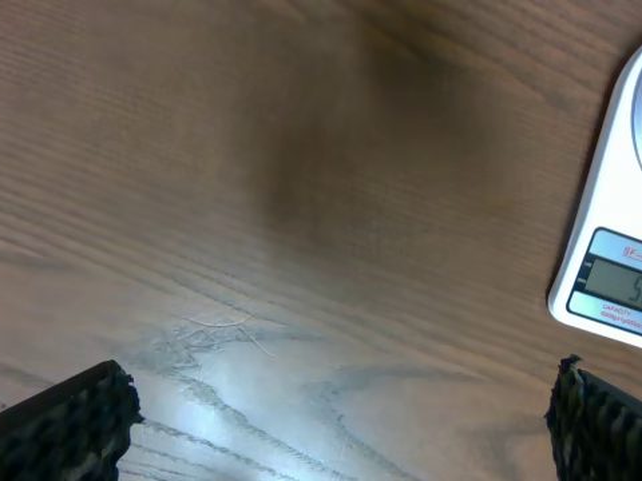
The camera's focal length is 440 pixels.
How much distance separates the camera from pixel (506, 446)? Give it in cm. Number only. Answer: 26.6
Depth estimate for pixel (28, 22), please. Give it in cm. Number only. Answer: 25.7
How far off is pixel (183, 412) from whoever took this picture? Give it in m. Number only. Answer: 0.257
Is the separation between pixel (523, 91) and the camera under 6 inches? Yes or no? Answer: No
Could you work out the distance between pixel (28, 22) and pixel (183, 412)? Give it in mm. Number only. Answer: 242
